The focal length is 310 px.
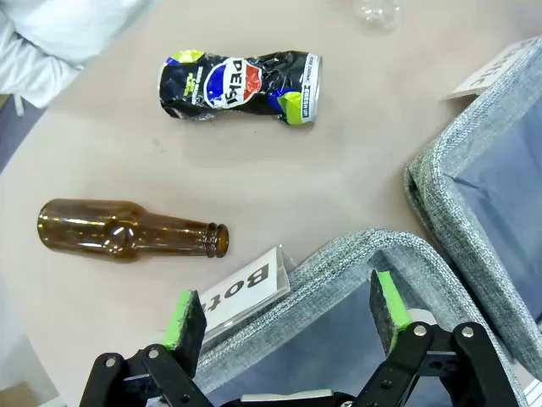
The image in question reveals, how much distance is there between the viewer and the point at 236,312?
178 mm

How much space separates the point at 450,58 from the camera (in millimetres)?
240

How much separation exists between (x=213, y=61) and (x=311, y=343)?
9.61 inches

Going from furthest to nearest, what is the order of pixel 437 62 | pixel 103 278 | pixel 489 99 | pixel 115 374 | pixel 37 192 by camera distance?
pixel 37 192
pixel 103 278
pixel 437 62
pixel 489 99
pixel 115 374

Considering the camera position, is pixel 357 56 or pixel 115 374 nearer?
pixel 115 374

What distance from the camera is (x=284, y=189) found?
10.02 inches

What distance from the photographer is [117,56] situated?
0.987ft

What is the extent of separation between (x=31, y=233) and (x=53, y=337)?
13.1cm

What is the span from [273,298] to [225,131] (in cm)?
16.0

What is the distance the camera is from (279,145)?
259 mm

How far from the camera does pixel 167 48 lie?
11.39 inches

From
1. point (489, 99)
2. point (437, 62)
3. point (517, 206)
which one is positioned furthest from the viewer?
point (437, 62)

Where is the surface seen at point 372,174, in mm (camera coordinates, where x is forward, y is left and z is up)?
(244, -84, 28)

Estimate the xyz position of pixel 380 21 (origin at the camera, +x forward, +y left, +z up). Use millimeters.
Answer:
(255, -110, 187)

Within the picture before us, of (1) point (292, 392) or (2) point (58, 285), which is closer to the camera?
(1) point (292, 392)

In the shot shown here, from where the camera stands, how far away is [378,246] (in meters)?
0.166

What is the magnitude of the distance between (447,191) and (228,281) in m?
0.175

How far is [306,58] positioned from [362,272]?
0.550ft

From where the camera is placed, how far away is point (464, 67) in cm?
23.7

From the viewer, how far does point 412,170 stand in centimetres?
22.1

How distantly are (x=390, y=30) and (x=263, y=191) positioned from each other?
0.669 feet

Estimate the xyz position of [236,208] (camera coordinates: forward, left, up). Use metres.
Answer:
(0.260, 0.029, 0.000)

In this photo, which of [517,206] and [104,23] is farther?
[104,23]
